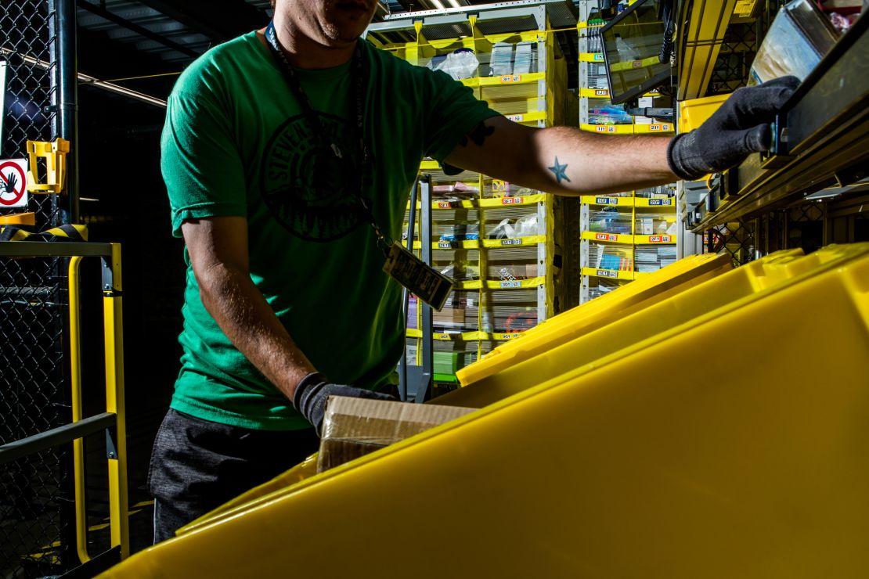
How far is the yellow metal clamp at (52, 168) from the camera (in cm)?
289.8
